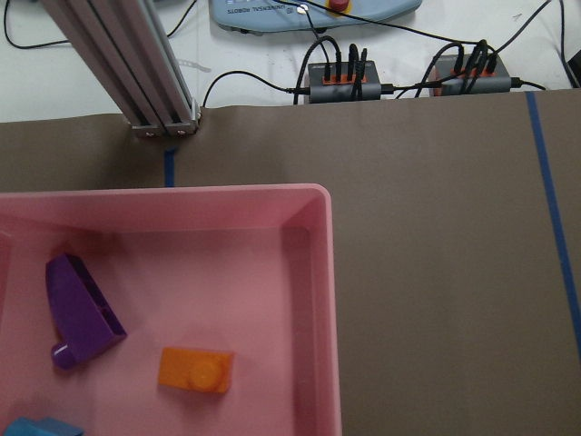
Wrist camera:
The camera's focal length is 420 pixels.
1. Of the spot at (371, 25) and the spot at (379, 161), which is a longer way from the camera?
The spot at (371, 25)
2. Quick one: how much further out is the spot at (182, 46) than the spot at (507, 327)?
20.2 cm
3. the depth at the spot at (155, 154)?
45.0 cm
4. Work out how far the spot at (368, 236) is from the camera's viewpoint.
42.9 cm
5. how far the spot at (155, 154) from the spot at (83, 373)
22.6 cm
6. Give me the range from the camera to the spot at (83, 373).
39.3 cm
